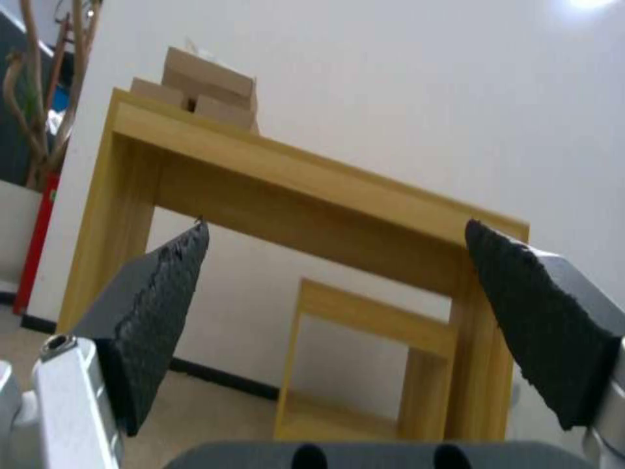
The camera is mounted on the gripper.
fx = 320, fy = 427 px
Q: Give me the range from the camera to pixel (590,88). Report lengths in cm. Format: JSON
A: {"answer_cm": 173.8}
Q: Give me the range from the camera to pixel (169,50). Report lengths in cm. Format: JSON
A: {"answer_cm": 98.3}
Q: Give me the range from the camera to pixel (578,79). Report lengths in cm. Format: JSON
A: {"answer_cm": 173.4}
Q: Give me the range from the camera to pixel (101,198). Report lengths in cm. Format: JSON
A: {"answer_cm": 91.5}
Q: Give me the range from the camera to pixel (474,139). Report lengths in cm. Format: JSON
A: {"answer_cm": 165.9}
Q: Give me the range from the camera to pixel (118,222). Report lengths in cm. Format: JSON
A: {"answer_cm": 102.4}
